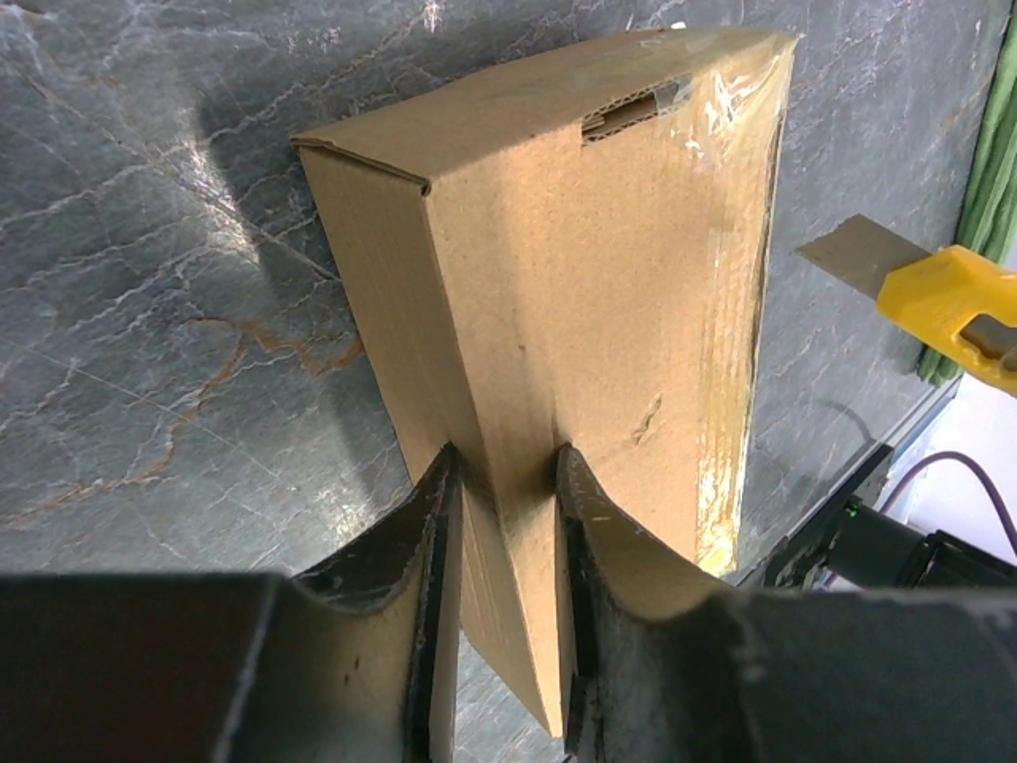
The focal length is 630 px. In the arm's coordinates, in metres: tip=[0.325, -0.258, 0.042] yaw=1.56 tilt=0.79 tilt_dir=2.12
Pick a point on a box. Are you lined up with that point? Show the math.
Box: at (604, 271)
Going straight down, the gripper lands at: (423, 407)
Offset right in the image ~ 0.009 m
Offset up in the image ~ 0.050 m
Image right, in the arm's axes = (cos(yaw), sin(yaw)) = (cos(1.56), sin(1.56)) = (0.011, 1.000)
Image up, in the arm's axes = (-sin(yaw), cos(yaw)) = (-1.000, 0.011)
Move = offset right * image right + offset up * image up = 0.009 * (0.011, 1.000) + 0.050 * (-1.000, 0.011) = (-0.050, 0.010) m
Target = tip + move = (0.325, -0.258) + (-0.050, 0.010) = (0.275, -0.248) m
Distance to move = sqrt((-0.050)**2 + 0.010**2) = 0.051 m
Lined up (within 0.02 m)? 0.051 >= 0.02, so no
